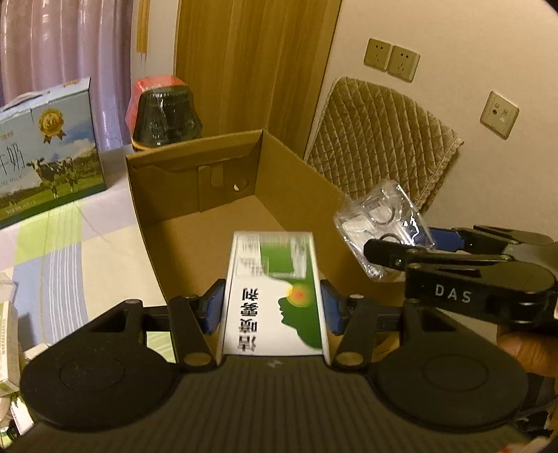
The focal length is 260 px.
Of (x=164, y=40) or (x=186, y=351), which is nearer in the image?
(x=186, y=351)

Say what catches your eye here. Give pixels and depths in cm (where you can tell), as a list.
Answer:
- seemingly bare cardboard box (195, 195): 38.5 cm
- green-and-white medicine box (273, 296)

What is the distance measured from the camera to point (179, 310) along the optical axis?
8.5cm

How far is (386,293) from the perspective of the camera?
0.26 meters

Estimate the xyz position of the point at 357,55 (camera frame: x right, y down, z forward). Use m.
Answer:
(0.251, -0.499, 0.639)

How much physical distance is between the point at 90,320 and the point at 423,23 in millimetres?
899

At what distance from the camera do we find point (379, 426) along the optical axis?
37 mm

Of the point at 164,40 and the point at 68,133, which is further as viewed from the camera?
the point at 164,40

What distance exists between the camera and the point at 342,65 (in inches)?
27.41

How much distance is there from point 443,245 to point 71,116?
19.66 inches

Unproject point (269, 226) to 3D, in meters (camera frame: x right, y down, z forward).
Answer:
(-0.008, 0.007, 0.414)

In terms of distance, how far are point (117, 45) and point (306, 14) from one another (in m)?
0.91

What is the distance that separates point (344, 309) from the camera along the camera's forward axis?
97mm

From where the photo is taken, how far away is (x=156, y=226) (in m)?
0.37

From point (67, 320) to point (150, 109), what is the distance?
12.99 inches

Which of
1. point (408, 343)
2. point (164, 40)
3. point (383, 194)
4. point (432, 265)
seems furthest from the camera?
point (164, 40)

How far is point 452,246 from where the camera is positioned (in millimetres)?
177

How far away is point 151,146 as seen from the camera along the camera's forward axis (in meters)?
0.37
